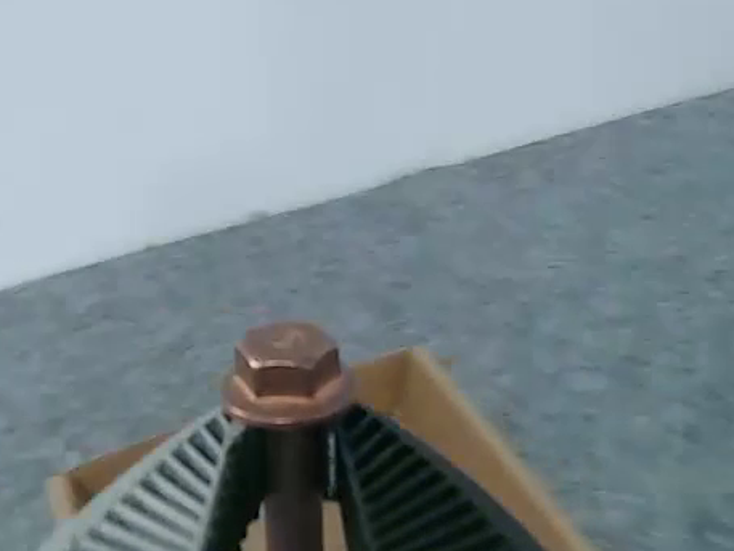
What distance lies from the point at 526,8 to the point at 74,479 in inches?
14.03

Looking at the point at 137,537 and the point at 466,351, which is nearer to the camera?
the point at 137,537

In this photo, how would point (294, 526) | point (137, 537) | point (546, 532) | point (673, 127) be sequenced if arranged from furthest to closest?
point (673, 127) → point (546, 532) → point (294, 526) → point (137, 537)

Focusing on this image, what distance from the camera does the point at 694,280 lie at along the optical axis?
36.6cm

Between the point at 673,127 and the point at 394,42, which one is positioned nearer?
the point at 394,42

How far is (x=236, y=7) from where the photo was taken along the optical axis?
0.361 m

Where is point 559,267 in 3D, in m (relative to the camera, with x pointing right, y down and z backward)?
(0.098, -0.004, -0.372)

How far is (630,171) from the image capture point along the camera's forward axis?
1.430ft

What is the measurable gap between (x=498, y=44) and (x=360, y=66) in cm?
9.2

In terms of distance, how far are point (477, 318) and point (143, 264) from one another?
17.1cm

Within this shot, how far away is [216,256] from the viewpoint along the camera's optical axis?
1.231 feet

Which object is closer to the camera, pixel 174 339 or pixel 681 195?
pixel 174 339

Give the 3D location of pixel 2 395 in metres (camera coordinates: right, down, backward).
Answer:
(-0.156, 0.051, -0.307)

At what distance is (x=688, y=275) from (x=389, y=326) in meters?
0.155

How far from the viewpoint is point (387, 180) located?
0.468 meters

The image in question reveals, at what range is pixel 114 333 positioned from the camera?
334 millimetres

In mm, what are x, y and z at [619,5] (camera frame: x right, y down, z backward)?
(159, -170, -467)

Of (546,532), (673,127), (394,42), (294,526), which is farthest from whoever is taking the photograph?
(673,127)

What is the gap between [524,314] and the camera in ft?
1.139

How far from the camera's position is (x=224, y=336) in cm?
33.4

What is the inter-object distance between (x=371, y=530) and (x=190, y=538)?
0.85 inches

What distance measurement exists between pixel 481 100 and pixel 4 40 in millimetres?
273

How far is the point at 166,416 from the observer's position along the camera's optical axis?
0.299 metres
